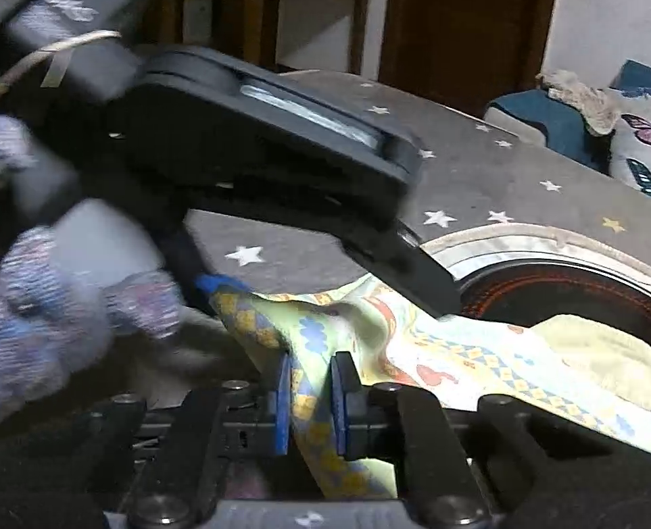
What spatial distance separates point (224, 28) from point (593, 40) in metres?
2.82

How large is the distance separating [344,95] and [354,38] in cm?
208.6

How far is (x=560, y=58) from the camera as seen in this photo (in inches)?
69.92

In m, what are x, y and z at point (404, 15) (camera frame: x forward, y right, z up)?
(2.270, 0.403, 1.237)

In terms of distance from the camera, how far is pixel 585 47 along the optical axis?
1687 millimetres

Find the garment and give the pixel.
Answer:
[451, 355]

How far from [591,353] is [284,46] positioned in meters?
2.99

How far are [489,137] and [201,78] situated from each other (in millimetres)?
524

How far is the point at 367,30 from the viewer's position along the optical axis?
242.0 cm

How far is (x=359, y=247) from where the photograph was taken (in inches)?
5.94

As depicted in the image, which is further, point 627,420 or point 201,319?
point 201,319

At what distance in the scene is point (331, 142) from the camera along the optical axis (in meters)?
0.12

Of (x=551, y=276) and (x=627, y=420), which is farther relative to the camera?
(x=551, y=276)

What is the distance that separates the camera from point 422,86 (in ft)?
8.07

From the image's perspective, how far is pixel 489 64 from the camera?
6.982 feet

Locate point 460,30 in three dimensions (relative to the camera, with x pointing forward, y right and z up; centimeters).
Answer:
(217.4, 66.0, 111.9)

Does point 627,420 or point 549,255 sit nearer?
point 627,420

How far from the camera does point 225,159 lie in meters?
0.13
